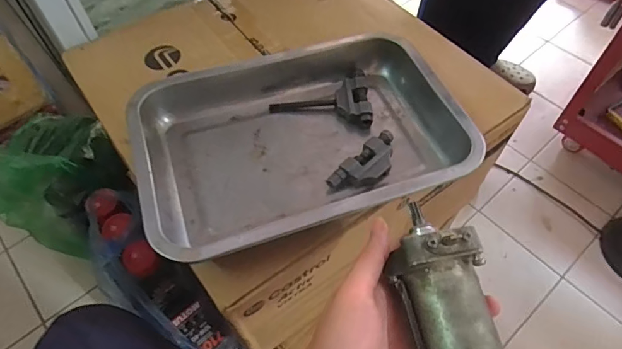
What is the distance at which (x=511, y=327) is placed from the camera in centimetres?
77.9

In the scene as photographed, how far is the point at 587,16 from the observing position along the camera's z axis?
3.924ft

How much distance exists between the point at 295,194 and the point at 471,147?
17.1 centimetres

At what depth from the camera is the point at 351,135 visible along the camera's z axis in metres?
0.468

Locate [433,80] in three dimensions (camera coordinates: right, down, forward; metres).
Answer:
(0.126, -0.097, 0.444)

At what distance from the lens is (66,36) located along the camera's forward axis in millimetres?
515

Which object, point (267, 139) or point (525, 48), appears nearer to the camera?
point (267, 139)

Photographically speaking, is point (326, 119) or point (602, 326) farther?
point (602, 326)

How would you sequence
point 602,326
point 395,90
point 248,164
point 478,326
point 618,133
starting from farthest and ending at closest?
1. point 618,133
2. point 602,326
3. point 395,90
4. point 248,164
5. point 478,326

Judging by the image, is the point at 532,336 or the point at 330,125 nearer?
the point at 330,125

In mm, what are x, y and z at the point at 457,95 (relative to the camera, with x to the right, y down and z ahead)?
(166, -90, 490)

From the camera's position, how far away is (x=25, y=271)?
834 mm

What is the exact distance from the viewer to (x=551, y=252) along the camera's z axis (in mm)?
847

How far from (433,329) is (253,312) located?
183mm

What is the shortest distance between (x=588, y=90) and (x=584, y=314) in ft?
1.386

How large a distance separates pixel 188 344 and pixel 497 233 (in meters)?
0.624

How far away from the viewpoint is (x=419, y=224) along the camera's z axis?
313mm

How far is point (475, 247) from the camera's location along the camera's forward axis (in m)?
0.275

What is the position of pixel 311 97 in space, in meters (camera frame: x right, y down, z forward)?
(0.000, -0.087, 0.488)

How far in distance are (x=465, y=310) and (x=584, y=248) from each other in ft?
2.405

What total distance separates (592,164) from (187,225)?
36.35 inches

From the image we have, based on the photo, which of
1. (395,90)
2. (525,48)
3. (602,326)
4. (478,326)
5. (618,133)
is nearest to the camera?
(478,326)

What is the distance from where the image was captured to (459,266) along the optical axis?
0.280 metres
